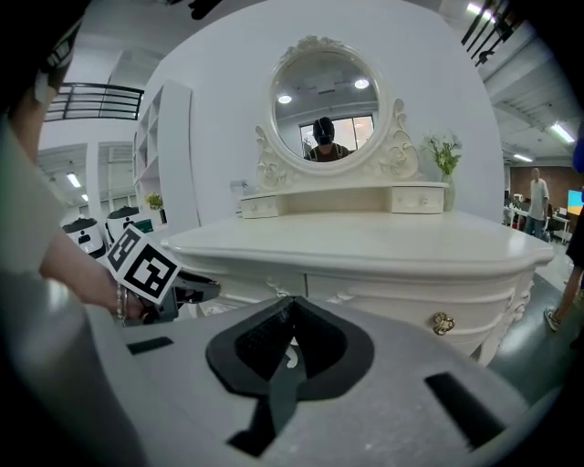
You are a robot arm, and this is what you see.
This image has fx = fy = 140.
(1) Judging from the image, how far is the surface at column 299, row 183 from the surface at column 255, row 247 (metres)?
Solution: Around 0.407 metres, point to point.
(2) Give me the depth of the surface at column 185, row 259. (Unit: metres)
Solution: Maybe 0.271 metres.
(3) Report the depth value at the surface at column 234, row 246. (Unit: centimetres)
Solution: It's about 23.3 centimetres away.
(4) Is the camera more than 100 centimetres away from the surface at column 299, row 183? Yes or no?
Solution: no
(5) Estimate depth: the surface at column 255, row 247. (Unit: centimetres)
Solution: I'd say 21.8 centimetres.
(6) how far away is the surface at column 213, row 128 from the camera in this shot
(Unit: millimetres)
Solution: Roughly 687 millimetres.
